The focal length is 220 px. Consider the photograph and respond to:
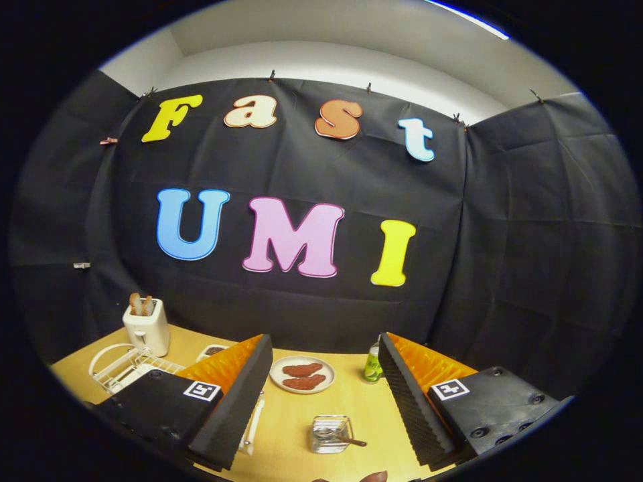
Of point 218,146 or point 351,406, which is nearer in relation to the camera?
point 351,406

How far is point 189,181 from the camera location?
2.439 ft

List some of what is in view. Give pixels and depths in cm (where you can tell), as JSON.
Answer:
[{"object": "small dish", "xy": [211, 349]}, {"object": "green bottle", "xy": [372, 365], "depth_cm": 53.1}, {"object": "small clear basket", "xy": [329, 434]}, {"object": "white wire dish rack", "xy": [123, 367]}, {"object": "wooden table", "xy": [357, 408], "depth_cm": 41.5}, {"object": "white toaster", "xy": [147, 326]}]

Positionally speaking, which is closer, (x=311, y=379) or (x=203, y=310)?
(x=311, y=379)

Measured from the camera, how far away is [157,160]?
0.711 metres

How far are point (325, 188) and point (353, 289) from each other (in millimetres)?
467

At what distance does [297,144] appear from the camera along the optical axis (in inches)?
31.49

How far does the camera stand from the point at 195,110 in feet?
2.384

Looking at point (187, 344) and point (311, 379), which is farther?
point (187, 344)

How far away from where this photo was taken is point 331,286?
2.728ft

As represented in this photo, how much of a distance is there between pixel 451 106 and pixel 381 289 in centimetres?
135.1

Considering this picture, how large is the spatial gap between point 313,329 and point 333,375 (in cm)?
27.9

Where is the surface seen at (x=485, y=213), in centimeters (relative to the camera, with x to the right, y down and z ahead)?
(74.9, -15.3, 79.5)

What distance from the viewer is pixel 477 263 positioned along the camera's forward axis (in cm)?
80.5

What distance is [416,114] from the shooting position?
880mm

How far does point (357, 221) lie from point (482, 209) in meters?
0.614

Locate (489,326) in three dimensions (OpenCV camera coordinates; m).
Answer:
(0.696, 0.399, 0.643)

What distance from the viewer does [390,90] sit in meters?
0.893
